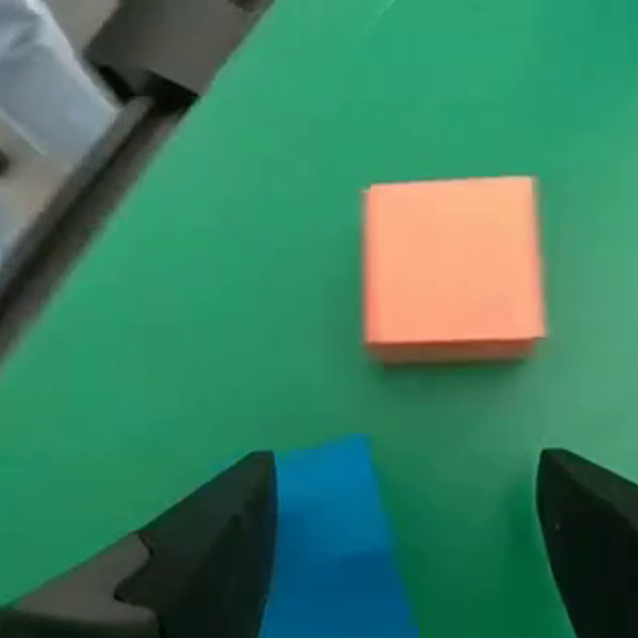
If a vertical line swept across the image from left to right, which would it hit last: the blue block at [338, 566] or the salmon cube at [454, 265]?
The salmon cube
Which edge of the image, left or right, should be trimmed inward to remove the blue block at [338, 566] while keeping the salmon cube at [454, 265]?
Left
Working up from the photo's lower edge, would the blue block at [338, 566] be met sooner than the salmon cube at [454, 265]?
Yes
